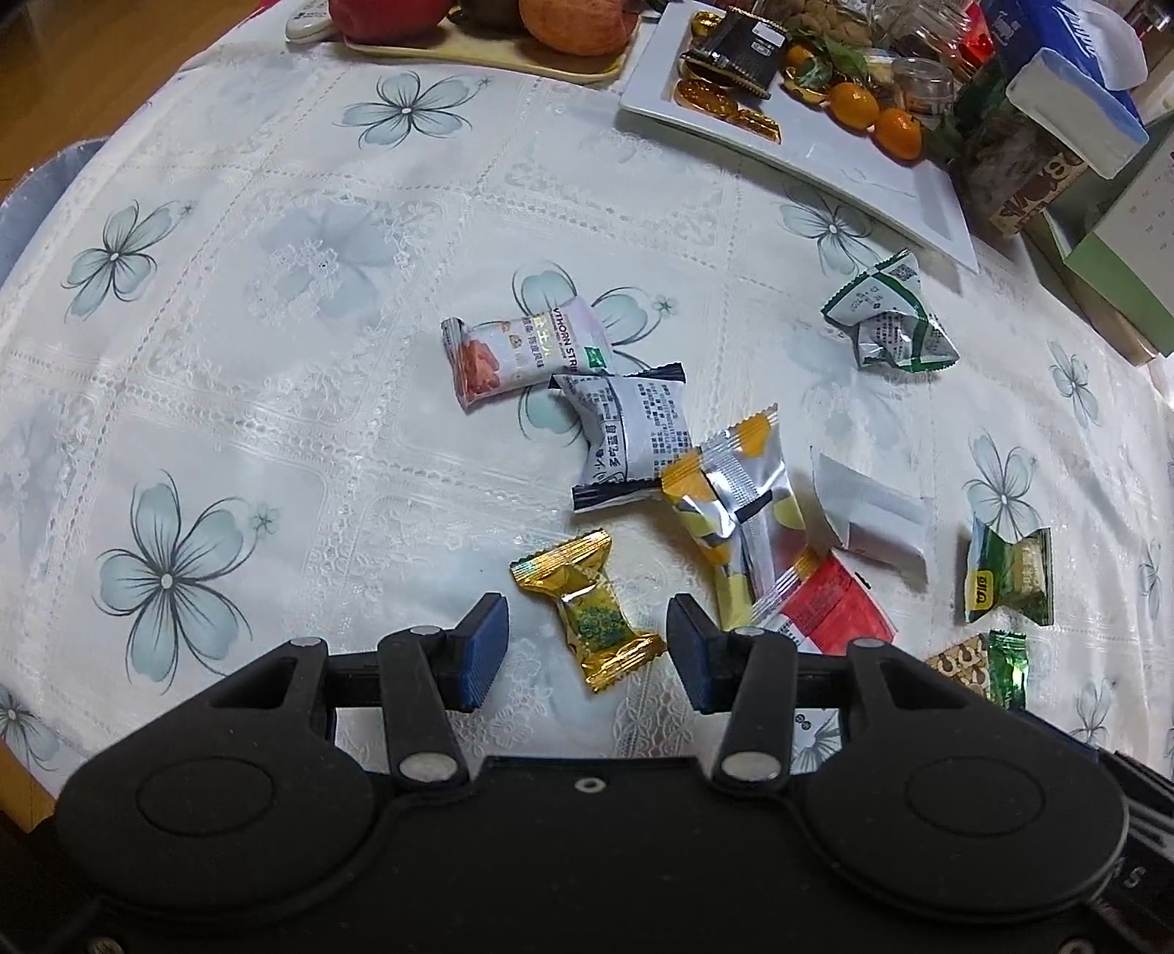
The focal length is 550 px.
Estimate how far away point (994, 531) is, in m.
0.21
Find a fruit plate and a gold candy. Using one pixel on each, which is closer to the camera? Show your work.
Fruit plate: at (915, 197), depth ≈ 30.9 cm
Gold candy: at (605, 643), depth ≈ 17.3 cm
Compare the depths: 17.3 < 30.9
Answer: gold candy
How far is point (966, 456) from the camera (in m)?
0.25
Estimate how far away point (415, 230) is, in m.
0.22
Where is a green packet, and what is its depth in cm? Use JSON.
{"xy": [882, 310], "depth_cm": 22.8}
